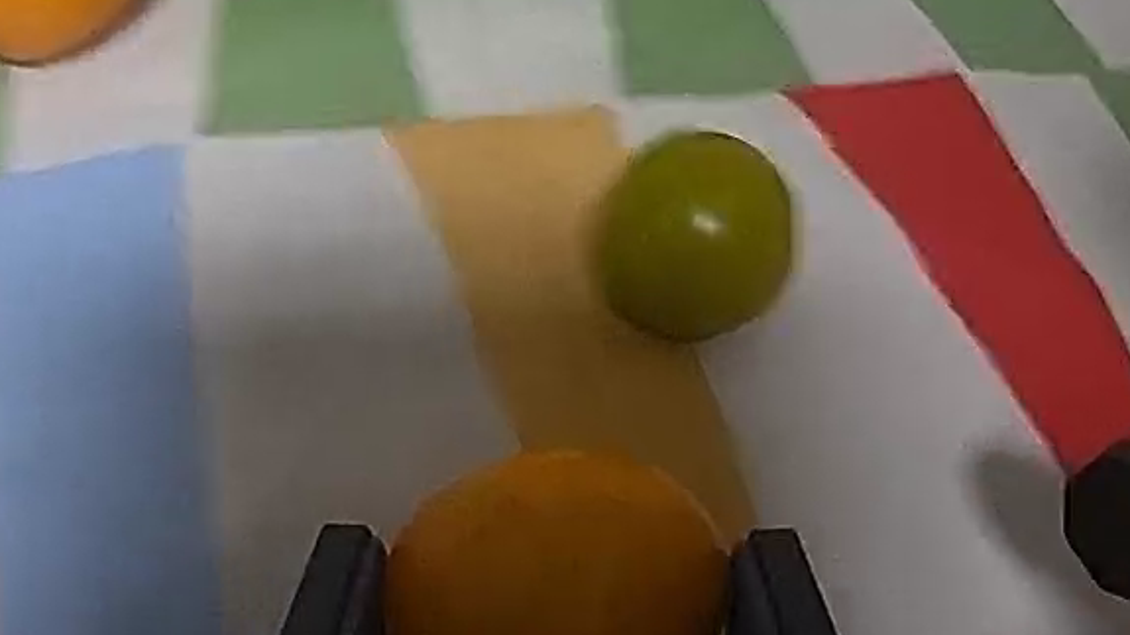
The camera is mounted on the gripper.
Suppose the gripper picks items starting from the bottom of the frame and working up. Which of the green fruit at x=694, y=232 or the orange fruit at x=557, y=596 does it pick second?
=> the green fruit
Were both items moved onto the same ray from the camera without changing their distances, which would be the occluded one, the orange fruit at x=557, y=596 or the green fruit at x=694, y=232?
=> the green fruit
Using a camera frame where z increases straight out from the lens, is the z value of the orange fruit at x=557, y=596 smaller than that of the green fruit at x=694, y=232?
=> yes
